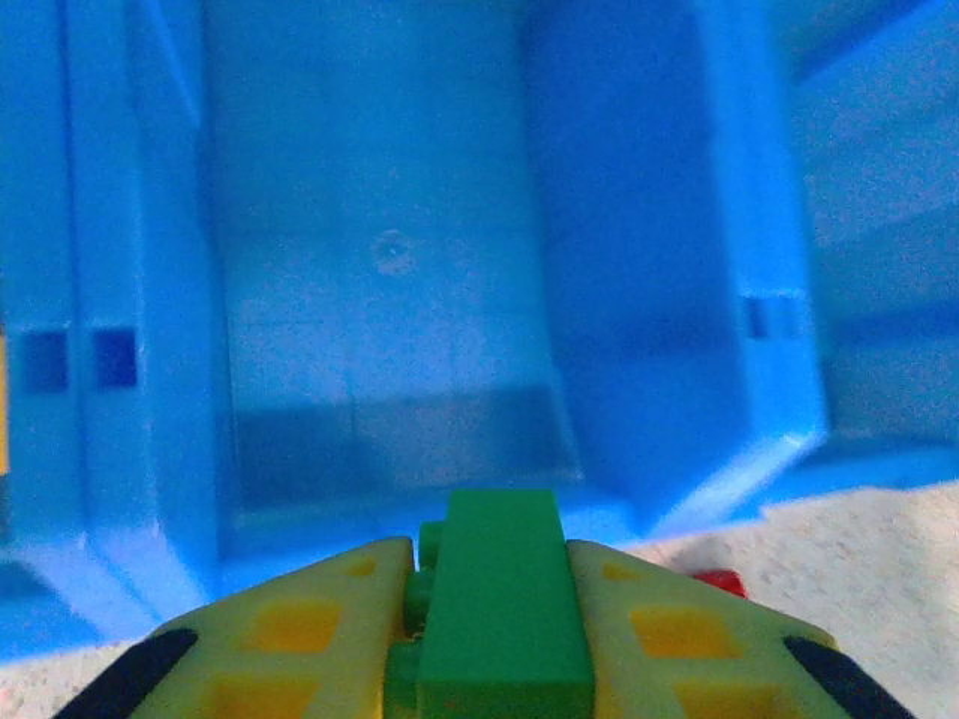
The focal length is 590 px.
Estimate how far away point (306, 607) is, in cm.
7.0
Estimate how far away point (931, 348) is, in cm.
24.3
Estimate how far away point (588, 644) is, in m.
0.06
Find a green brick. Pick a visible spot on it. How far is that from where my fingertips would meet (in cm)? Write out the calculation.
Where the fingertips would meet: pixel (487, 572), depth ≈ 9.3 cm
Green brick: pixel (504, 640), depth ≈ 6.4 cm
Ahead = object depth - fingertip depth = 6.4 - 9.3 = -2.9 cm
Right of the fingertips ≈ 0.1 cm
Down from the fingertips ≈ -0.3 cm
Distance = sqrt(ahead^2 + right^2 + down^2) = sqrt((-2.9)^2 + 0.1^2 + (-0.3)^2) = 2.9 cm
